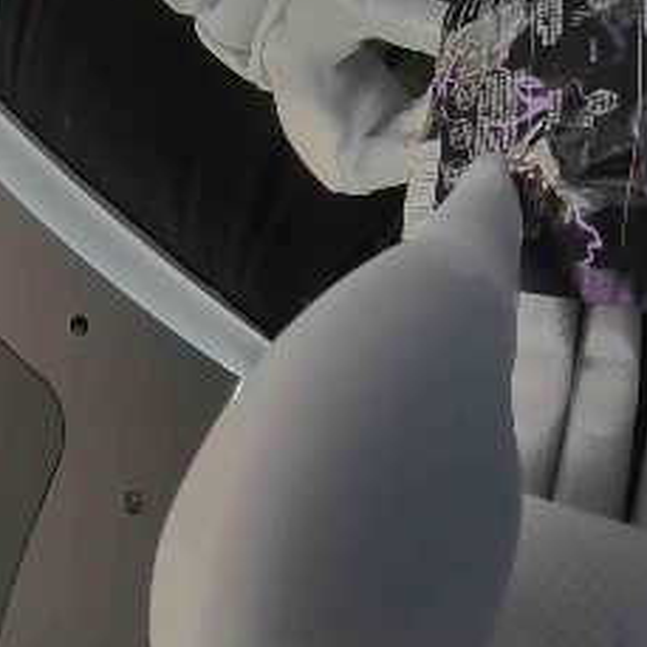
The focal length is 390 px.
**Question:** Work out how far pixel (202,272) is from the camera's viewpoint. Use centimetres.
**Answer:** 169 centimetres

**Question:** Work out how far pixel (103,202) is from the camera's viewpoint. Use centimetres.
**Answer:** 153 centimetres

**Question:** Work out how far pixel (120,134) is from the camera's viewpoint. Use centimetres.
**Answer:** 134 centimetres

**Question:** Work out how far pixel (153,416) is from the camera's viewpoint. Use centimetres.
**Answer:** 137 centimetres

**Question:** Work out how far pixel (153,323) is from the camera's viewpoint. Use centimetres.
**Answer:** 151 centimetres

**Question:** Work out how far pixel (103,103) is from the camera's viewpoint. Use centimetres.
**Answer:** 127 centimetres

